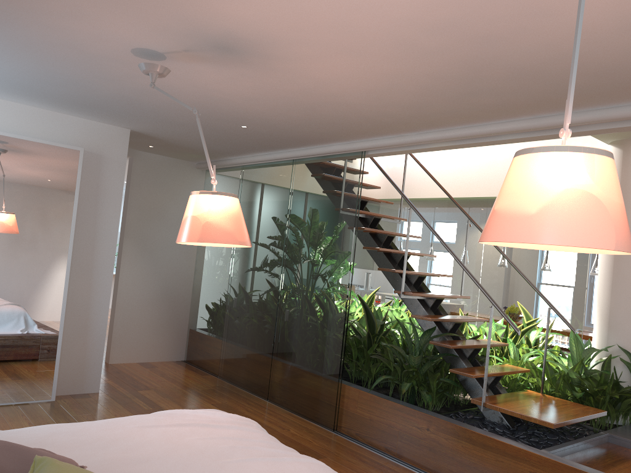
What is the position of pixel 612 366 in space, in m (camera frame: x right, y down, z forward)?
(2.31, 1.01, 4.25)

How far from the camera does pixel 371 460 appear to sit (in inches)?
151

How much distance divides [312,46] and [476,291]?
4530mm

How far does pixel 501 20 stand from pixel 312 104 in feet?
5.21

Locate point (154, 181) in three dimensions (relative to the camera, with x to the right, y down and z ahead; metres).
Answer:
(-1.81, -0.62, 6.16)

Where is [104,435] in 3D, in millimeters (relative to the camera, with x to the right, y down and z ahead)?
(-860, 810, 2226)

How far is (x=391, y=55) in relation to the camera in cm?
253

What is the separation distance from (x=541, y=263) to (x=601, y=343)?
1560mm

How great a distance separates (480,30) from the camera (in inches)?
85.3

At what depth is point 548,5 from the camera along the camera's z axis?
1917 mm

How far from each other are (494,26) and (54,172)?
143 inches

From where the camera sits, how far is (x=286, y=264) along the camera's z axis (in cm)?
509

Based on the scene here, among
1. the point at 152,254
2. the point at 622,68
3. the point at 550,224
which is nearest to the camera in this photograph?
the point at 550,224

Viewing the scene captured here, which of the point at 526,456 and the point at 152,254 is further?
the point at 152,254

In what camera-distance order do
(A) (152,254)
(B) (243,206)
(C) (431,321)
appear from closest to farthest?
1. (C) (431,321)
2. (B) (243,206)
3. (A) (152,254)

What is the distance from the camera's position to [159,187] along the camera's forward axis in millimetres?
6203

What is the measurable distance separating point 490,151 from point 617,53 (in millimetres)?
4058

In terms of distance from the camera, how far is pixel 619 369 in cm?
424

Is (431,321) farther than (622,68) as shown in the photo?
Yes

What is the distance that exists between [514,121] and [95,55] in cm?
245

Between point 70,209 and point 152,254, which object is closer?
point 70,209

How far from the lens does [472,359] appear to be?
425 centimetres

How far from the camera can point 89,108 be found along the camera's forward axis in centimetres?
423
